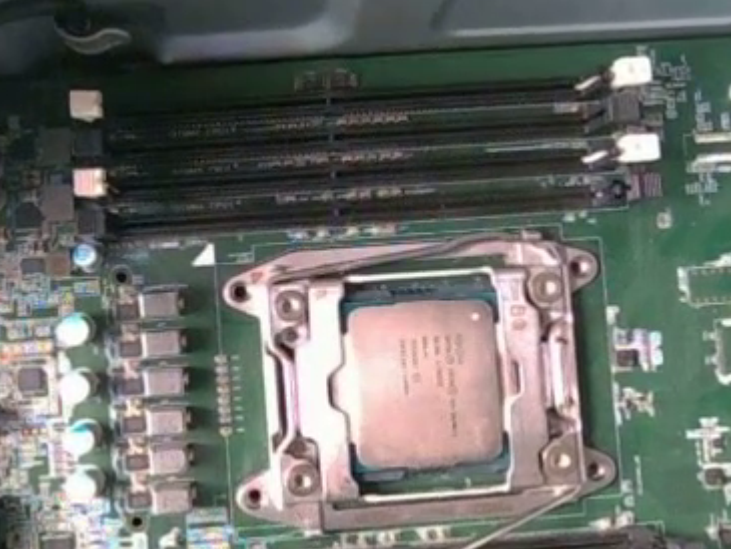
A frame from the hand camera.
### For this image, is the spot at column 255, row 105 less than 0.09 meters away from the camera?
no

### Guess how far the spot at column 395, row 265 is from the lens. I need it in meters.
about 0.22 meters

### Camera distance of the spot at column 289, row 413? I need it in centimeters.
about 21 centimeters

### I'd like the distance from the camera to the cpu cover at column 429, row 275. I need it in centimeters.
about 22 centimeters

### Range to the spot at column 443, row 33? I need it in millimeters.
about 216 millimeters

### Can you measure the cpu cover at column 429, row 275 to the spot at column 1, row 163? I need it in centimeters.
about 12 centimeters

